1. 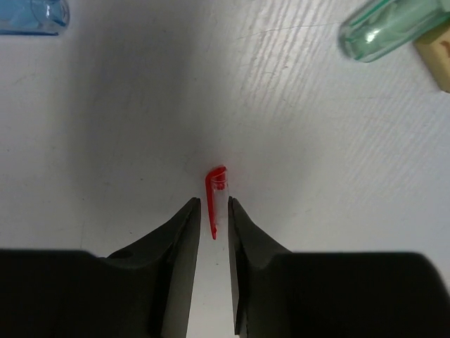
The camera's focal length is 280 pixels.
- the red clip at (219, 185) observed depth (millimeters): 162
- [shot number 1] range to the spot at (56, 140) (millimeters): 148
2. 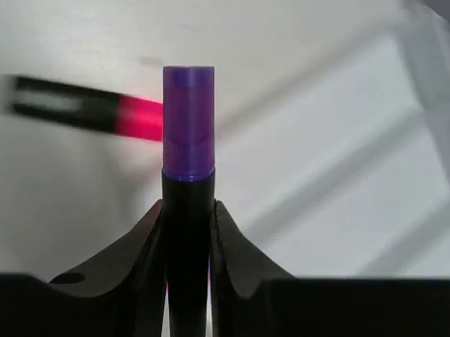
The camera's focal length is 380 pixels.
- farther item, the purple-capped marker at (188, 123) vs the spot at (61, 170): spot at (61, 170)
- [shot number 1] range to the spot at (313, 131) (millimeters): 150
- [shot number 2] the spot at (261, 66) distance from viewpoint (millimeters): 290
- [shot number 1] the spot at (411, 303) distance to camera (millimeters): 30
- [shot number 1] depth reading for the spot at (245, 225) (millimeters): 103
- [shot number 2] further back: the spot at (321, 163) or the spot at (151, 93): spot at (321, 163)
